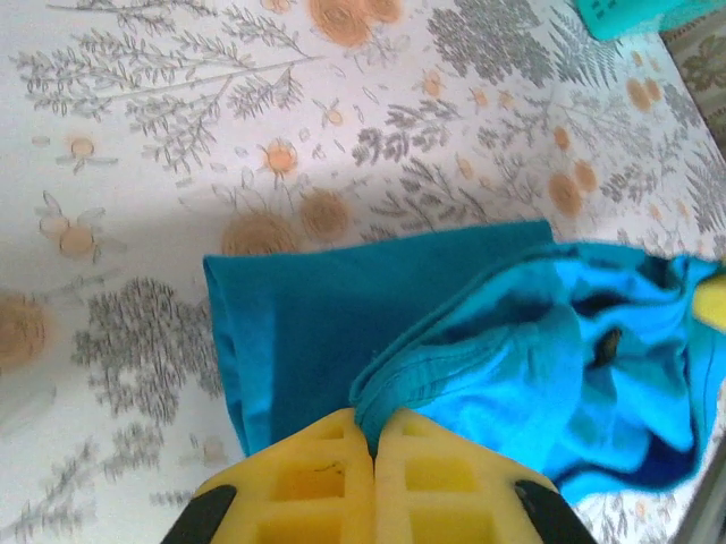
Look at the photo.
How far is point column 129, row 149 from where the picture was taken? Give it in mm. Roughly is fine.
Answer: 199 millimeters
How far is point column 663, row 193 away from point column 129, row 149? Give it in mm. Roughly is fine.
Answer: 478 millimeters
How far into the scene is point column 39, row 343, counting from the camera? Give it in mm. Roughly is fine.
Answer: 165 millimeters
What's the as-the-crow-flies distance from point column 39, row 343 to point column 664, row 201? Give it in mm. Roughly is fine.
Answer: 515 millimeters
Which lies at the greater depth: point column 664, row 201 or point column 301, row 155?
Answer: Point column 664, row 201
